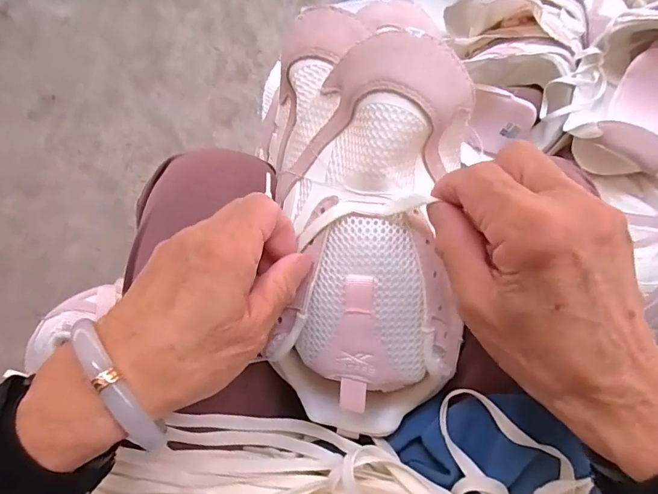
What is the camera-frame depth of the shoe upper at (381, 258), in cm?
26.5
